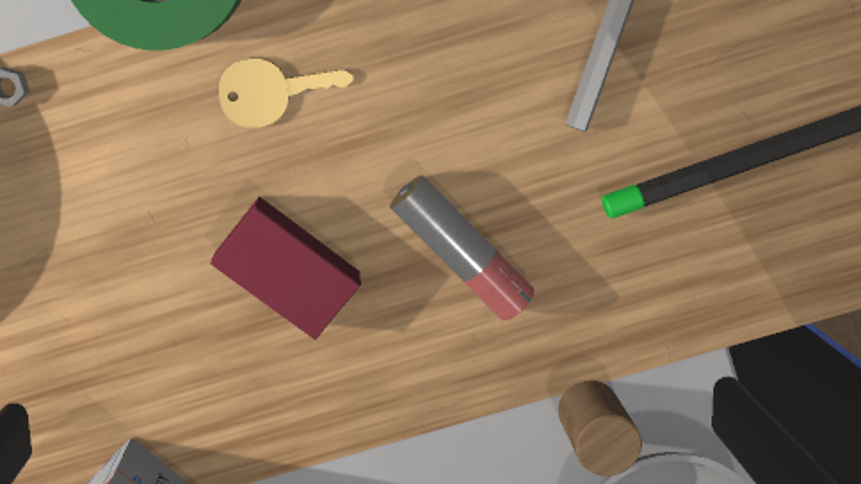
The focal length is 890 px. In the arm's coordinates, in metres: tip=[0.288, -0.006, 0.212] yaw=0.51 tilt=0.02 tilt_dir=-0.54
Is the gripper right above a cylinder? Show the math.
Cylinder: at (600, 427)
Where the gripper would land: (358, 136)
Gap right in the image ≈ 0.089 m
Gap up in the image ≈ -0.112 m
Image right, in the arm's axes = (cos(yaw), sin(yaw)) = (cos(0.51), sin(0.51)) = (0.873, 0.488)
Image up, in the arm's axes = (-sin(yaw), cos(yaw)) = (-0.488, 0.873)
Move = gap right × image right + gap up × image up = 0.089 × (0.873, 0.488) + (-0.112) × (-0.488, 0.873) = (0.132, -0.054) m
Target = tip + move = (0.288, -0.006) + (0.132, -0.054) = (0.420, -0.060) m
Distance to move = √(0.132² + (-0.054)²) = 0.143 m
Lined up (within 0.02 m)? 0.143 ≥ 0.02, so no
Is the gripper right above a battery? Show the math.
Battery: at (463, 248)
Where the gripper would land: (358, 136)
Gap right in the image ≈ 0.038 m
Gap up in the image ≈ -0.042 m
Image right, in the arm's axes = (cos(yaw), sin(yaw)) = (cos(0.51), sin(0.51)) = (0.873, 0.488)
Image up, in the arm's axes = (-sin(yaw), cos(yaw)) = (-0.488, 0.873)
Move = gap right × image right + gap up × image up = 0.038 × (0.873, 0.488) + (-0.042) × (-0.488, 0.873) = (0.054, -0.018) m
Target = tip + move = (0.288, -0.006) + (0.054, -0.018) = (0.342, -0.024) m
Distance to move = √(0.054² + (-0.018)²) = 0.057 m
Lined up (within 0.02 m)? 0.057 ≥ 0.02, so no
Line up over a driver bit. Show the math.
Driver bit: at (607, 41)
Where the gripper would land: (358, 136)
Gap right in the image ≈ 0.095 m
Gap up in the image ≈ 0.035 m
Image right, in the arm's axes = (cos(yaw), sin(yaw)) = (cos(0.51), sin(0.51)) = (0.873, 0.488)
Image up, in the arm's axes = (-sin(yaw), cos(yaw)) = (-0.488, 0.873)
Move = gap right × image right + gap up × image up = 0.095 × (0.873, 0.488) + 0.035 × (-0.488, 0.873) = (0.066, 0.077) m
Target = tip + move = (0.288, -0.006) + (0.066, 0.077) = (0.354, 0.071) m
Distance to move = √(0.066² + 0.077²) = 0.101 m
Lined up already (within 0.02 m)? 0.101 ≥ 0.02, so no
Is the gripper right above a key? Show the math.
Key: at (267, 89)
Where the gripper would land: (358, 136)
Gap right in the image ≈ -0.035 m
Gap up in the image ≈ 0.020 m
Image right, in the arm's axes = (cos(yaw), sin(yaw)) = (cos(0.51), sin(0.51)) = (0.873, 0.488)
Image up, in the arm's axes = (-sin(yaw), cos(yaw)) = (-0.488, 0.873)
Move = gap right × image right + gap up × image up = -0.035 × (0.873, 0.488) + 0.020 × (-0.488, 0.873) = (-0.040, 0.000) m
Target = tip + move = (0.288, -0.006) + (-0.040, 0.000) = (0.248, -0.006) m
Distance to move = √((-0.040)² + 0.000²) = 0.040 m
Lined up (within 0.02 m)? 0.040 ≥ 0.02, so no
